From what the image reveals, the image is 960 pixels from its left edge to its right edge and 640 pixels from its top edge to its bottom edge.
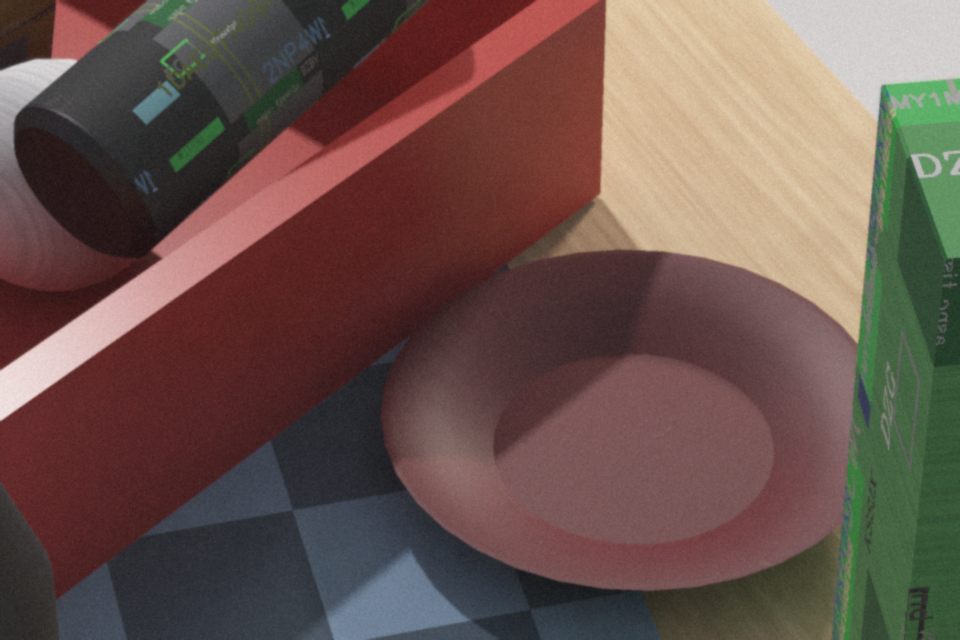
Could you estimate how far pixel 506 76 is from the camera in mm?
1118

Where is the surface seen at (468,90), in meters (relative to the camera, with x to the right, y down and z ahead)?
(-0.003, -0.065, 1.107)

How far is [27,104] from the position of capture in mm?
1071

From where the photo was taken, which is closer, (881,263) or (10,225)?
(881,263)

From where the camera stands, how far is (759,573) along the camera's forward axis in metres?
1.068

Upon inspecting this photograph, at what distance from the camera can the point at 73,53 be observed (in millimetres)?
1239

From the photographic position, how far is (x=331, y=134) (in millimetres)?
1208

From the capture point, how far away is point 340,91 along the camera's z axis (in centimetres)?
122.5

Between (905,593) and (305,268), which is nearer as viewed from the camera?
(905,593)

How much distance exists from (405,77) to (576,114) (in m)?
0.070

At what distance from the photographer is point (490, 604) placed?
3.465ft

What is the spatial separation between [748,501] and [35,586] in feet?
0.928

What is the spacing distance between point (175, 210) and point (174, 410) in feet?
0.182

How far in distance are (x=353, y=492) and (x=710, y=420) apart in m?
0.105

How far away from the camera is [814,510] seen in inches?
41.88

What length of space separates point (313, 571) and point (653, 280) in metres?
0.145

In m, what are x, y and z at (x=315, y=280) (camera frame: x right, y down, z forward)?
(-0.046, -0.011, 1.087)

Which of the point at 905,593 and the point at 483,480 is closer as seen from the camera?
the point at 905,593

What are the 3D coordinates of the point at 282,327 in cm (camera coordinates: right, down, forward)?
(-5.5, 0.2, 108.5)

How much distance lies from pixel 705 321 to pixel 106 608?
0.654ft

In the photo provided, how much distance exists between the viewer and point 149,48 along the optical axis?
1070 millimetres
